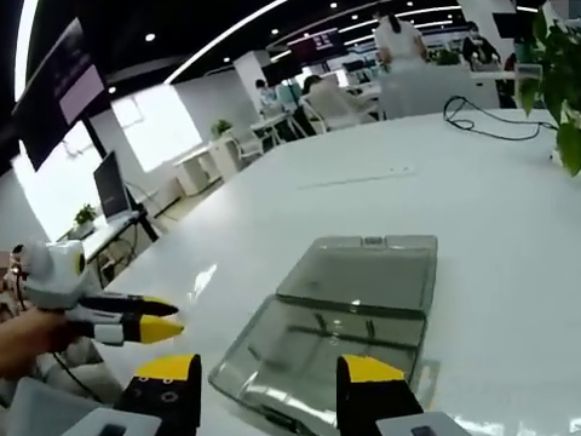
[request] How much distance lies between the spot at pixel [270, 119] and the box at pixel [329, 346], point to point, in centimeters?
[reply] 395.9 cm
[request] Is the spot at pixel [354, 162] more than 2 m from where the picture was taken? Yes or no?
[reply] No
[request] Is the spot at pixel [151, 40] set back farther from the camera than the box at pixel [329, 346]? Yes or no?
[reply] Yes
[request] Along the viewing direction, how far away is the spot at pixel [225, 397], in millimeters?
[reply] 204 mm
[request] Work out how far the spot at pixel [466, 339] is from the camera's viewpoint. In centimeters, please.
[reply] 16.8 cm
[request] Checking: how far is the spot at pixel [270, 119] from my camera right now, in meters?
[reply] 3.796 m
